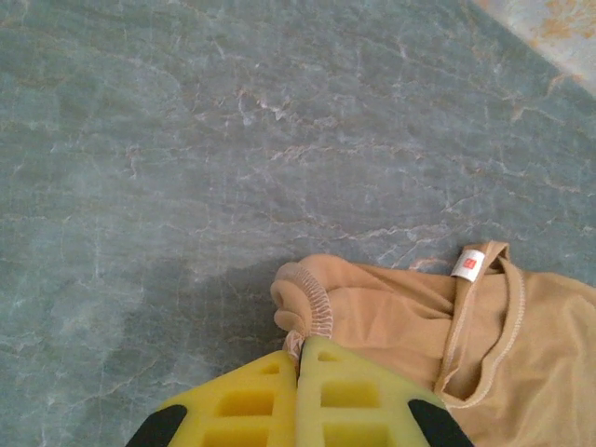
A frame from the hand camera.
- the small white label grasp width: 0.7 in
